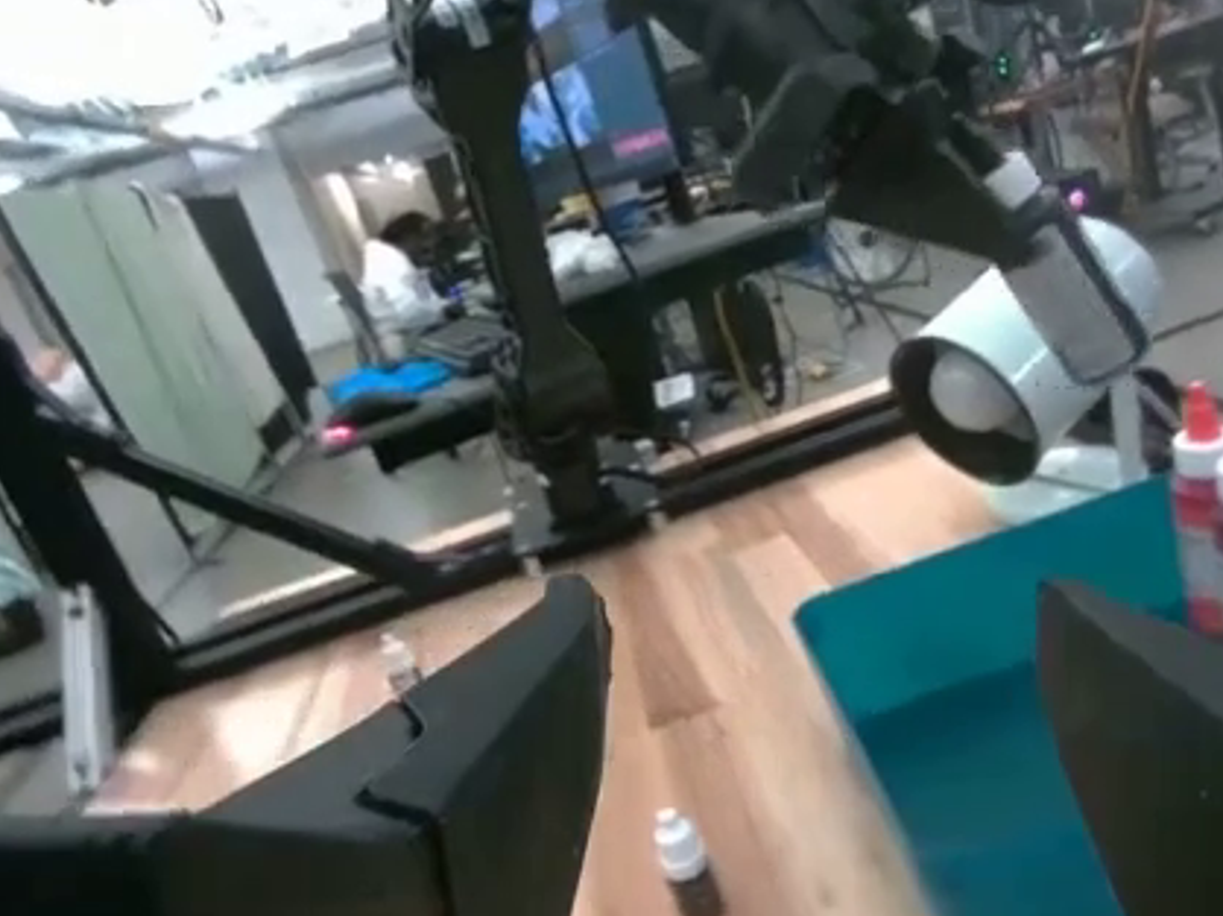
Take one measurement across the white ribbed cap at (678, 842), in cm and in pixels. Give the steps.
Physical size ≈ 2.6 cm
Endpoints: (670, 810), (687, 878)
Size in pixels = √((687 - 670)² + (878 - 810)²) = 70 px
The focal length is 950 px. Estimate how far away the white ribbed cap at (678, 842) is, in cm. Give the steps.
Distance from the camera = focal length · physical size / size in pixels = 950 · 2.6 / 70 = 35.3 cm
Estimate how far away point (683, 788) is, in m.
0.454
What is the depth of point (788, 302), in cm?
534.0
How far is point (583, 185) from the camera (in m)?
1.378
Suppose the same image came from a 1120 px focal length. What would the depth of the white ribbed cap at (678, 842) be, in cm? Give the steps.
Distance from the camera = focal length · physical size / size in pixels = 1120 · 2.6 / 70 = 41.6 cm
